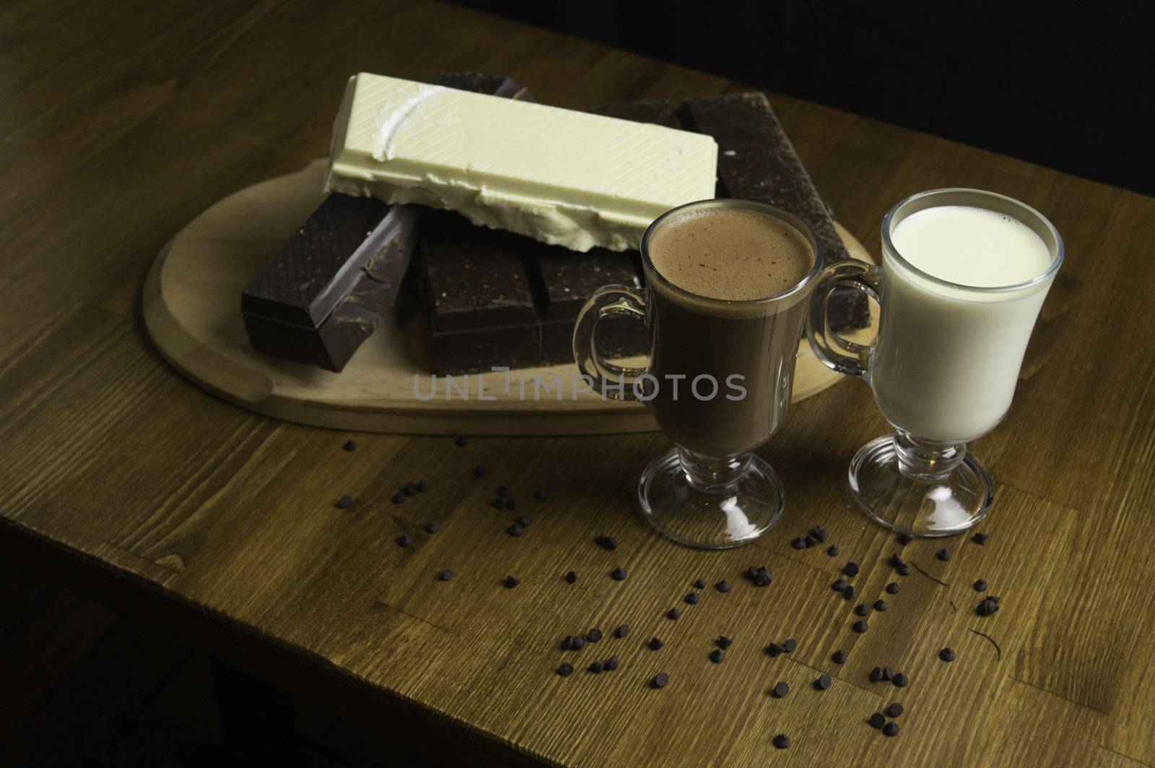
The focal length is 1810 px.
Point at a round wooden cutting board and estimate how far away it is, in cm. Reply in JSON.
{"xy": [375, 368], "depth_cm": 86.4}
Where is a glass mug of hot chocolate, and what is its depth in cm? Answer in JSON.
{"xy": [713, 360], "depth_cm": 74.4}
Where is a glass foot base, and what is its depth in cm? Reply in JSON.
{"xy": [710, 503], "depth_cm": 81.1}
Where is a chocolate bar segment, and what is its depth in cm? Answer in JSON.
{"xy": [771, 178], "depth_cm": 91.9}
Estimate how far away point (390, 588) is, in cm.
77.6
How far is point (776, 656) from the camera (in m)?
0.75
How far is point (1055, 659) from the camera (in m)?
0.74
